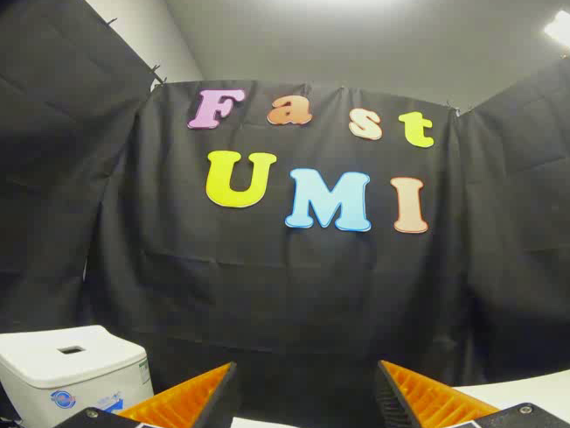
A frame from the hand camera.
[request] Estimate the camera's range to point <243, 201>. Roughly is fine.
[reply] Its depth is about 1.25m.
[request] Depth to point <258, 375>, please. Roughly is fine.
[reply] Its depth is about 0.95m.
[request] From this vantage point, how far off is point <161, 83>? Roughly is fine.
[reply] 1.61m or so.
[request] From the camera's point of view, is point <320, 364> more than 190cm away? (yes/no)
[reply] no
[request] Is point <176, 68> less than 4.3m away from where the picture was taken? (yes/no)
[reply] yes
